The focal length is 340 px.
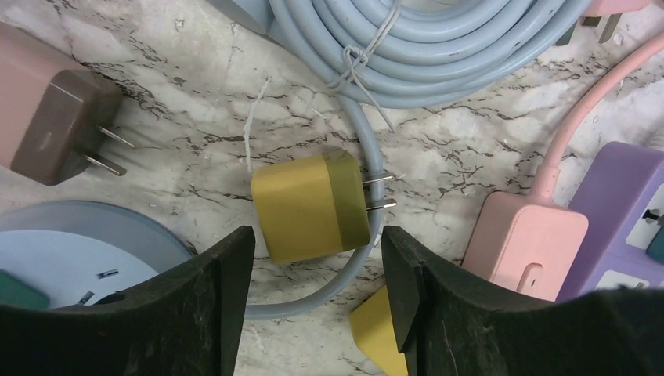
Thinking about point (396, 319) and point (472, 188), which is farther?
point (472, 188)

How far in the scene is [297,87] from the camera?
14.8 cm

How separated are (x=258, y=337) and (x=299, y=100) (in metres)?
0.13

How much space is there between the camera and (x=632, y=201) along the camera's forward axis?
164 millimetres

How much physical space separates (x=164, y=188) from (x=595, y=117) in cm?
22.0

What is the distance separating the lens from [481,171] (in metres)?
0.18

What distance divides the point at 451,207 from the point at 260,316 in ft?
0.37

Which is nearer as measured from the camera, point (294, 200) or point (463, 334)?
point (463, 334)

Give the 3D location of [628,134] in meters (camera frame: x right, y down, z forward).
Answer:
(0.162, -0.031, 0.185)

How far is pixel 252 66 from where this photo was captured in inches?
5.58

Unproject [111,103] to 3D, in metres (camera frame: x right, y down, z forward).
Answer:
(-0.085, -0.033, 0.128)

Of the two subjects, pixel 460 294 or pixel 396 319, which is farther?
pixel 396 319

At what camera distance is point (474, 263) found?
180 millimetres

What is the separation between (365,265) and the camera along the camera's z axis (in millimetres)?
182

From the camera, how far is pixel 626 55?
16.9 cm

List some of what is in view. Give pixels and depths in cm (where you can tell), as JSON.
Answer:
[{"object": "pink power strip", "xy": [524, 244], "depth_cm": 16.2}, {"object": "coiled blue cable", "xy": [438, 47]}, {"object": "yellow plug", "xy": [308, 205], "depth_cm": 13.8}, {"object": "purple power strip", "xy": [619, 211], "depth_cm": 16.7}]

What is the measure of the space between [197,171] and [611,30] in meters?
0.19

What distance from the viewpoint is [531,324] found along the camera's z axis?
4.6 centimetres
